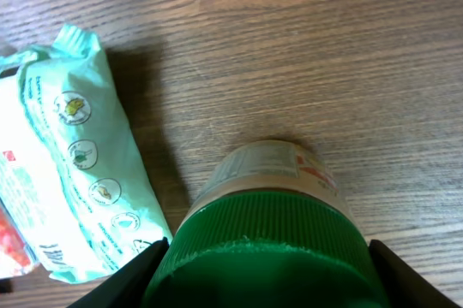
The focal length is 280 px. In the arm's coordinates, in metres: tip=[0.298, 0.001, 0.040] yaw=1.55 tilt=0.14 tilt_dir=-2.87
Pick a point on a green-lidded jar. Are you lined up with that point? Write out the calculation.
Green-lidded jar: at (268, 247)
Going straight down, the gripper lands at: (271, 190)
Offset right in the picture ≈ 0.001 m
Offset up in the picture ≈ 0.026 m (as if seen from straight overhead; perspective puts the point's pixel below the landing spot)
Picture right, in the arm's axes = (cos(yaw), sin(yaw)) = (cos(1.55), sin(1.55)) = (0.021, 1.000)
Picture up, in the arm's axes = (-sin(yaw), cos(yaw)) = (-1.000, 0.021)
Move = offset right · picture right + offset up · picture up = 0.001 · (0.021, 1.000) + 0.026 · (-1.000, 0.021) = (-0.026, 0.002) m
Target = tip + move = (0.298, 0.001) + (-0.026, 0.002) = (0.272, 0.003) m
Distance to move = √((-0.026)² + 0.002²) = 0.026 m
Lined up (within 0.02 m)? 0.026 ≥ 0.02, so no
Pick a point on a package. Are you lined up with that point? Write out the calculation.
Package: at (75, 189)
Going straight down, the gripper lands at: (271, 190)
Offset right in the picture ≈ -0.082 m
Offset up in the picture ≈ 0.011 m
Picture right, in the arm's axes = (cos(yaw), sin(yaw)) = (cos(1.55), sin(1.55)) = (0.021, 1.000)
Picture up, in the arm's axes = (-sin(yaw), cos(yaw)) = (-1.000, 0.021)
Move = offset right · picture right + offset up · picture up = -0.082 · (0.021, 1.000) + 0.011 · (-1.000, 0.021) = (-0.013, -0.082) m
Target = tip + move = (0.298, 0.001) + (-0.013, -0.082) = (0.285, -0.081) m
Distance to move = √((-0.013)² + (-0.082)²) = 0.083 m
Lined up (within 0.02 m)? 0.083 ≥ 0.02, so no
